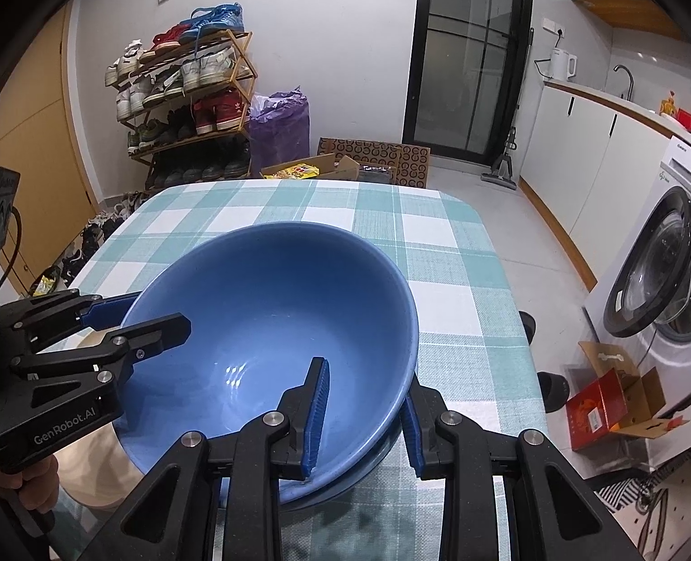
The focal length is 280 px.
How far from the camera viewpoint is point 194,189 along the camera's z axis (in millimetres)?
511

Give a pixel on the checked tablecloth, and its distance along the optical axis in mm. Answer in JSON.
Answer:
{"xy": [461, 302], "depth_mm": 292}

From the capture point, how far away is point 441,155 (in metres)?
1.73

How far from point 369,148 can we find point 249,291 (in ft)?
3.61

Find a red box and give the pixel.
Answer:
[605, 410]

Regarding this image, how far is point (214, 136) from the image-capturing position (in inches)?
36.64

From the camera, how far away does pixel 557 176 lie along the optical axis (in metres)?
1.18

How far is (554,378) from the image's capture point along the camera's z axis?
23.38 inches

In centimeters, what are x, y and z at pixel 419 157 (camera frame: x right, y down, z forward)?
(32.0, -55.0, 111.4)

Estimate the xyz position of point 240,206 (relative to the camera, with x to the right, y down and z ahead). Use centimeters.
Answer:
(-18.0, -12.9, 44.2)

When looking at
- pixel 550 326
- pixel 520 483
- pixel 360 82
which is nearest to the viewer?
pixel 520 483

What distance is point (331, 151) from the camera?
1.13 metres

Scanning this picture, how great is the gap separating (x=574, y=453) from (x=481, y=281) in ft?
2.32

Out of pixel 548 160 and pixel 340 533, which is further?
pixel 548 160

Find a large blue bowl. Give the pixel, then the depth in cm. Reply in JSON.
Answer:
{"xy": [275, 311], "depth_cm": 19.8}

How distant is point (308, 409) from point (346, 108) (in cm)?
124.0

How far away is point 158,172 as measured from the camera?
1107 millimetres

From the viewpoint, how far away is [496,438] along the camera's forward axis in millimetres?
64

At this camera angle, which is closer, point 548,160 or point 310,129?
point 310,129

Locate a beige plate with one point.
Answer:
[90,474]

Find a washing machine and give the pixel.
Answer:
(664, 279)

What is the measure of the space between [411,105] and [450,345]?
177.3 centimetres
